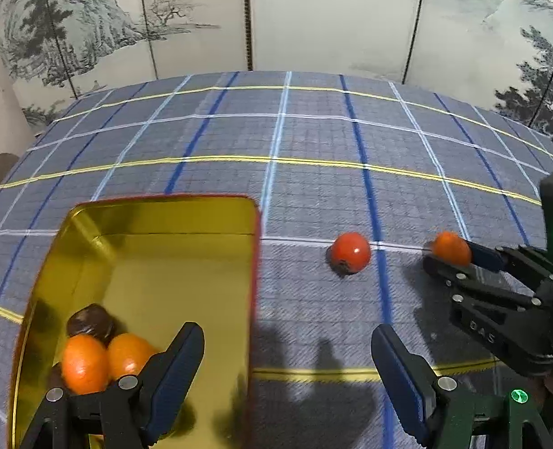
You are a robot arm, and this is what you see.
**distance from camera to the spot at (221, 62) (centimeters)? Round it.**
82

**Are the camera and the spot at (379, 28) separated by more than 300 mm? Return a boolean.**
true

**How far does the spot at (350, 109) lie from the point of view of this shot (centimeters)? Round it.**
39

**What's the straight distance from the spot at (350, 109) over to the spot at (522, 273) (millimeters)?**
327

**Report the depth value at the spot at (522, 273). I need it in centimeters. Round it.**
15

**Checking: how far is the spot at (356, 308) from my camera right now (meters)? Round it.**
0.19

